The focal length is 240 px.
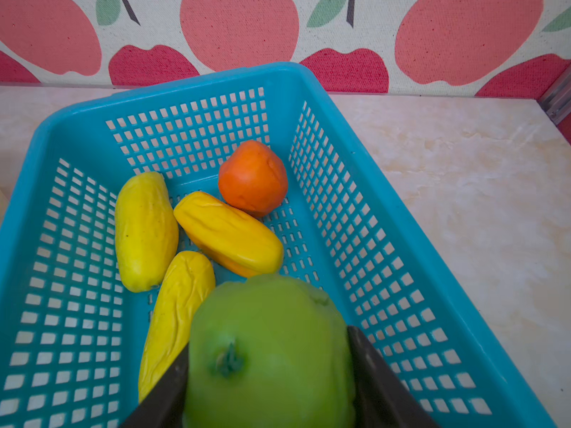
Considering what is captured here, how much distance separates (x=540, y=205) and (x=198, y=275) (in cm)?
39.8

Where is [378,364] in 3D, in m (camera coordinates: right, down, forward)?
(0.028, 0.043, 0.076)

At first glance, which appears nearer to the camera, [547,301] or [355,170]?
[355,170]

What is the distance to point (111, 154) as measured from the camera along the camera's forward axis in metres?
0.243

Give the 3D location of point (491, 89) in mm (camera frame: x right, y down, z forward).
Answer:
(349, -198, 419)

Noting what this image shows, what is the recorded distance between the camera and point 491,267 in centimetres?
26.1

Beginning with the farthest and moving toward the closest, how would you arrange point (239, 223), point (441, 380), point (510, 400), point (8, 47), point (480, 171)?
point (8, 47)
point (480, 171)
point (239, 223)
point (441, 380)
point (510, 400)

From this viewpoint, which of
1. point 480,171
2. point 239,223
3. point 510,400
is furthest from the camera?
point 480,171

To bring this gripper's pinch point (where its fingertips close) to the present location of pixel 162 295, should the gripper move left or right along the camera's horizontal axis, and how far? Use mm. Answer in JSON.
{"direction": "left", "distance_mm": 93}

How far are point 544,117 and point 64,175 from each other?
0.625 meters

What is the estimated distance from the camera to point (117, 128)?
229 millimetres

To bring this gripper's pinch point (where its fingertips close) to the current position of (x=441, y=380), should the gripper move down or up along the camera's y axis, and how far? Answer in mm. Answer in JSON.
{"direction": "down", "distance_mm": 52}

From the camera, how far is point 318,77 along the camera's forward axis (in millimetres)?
430

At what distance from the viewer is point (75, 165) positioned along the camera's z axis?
0.208 m

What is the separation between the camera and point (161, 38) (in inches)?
15.80

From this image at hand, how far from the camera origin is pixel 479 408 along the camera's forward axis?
0.137m

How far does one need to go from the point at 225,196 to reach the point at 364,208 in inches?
5.09

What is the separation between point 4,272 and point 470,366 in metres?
0.261

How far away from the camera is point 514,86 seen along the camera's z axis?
1.354 feet

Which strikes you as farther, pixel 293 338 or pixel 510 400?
pixel 510 400

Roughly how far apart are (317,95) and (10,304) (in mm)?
251

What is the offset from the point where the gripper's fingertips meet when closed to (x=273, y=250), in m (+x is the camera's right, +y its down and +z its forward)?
(-0.007, -0.019, 0.113)

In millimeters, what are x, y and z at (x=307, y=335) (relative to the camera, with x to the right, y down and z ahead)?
(7, 34, 73)

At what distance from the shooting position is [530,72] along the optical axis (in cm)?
39.1

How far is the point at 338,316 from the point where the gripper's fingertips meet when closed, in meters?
0.028

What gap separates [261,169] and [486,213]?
10.75 inches

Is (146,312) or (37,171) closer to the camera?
(37,171)
